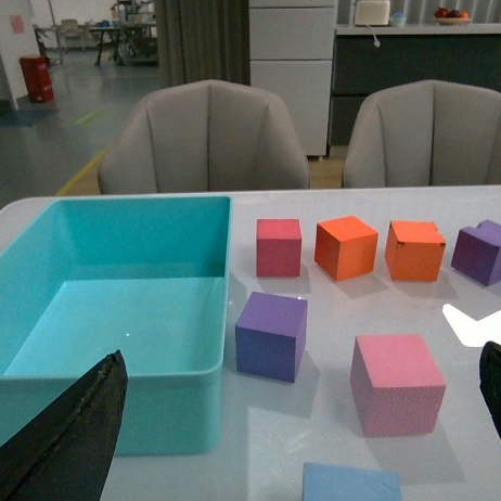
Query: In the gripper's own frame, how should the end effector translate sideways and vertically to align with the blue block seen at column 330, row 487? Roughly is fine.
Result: It's 4 cm to the right and 19 cm down in the gripper's frame.
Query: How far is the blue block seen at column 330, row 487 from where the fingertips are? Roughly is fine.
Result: That's about 21 cm.
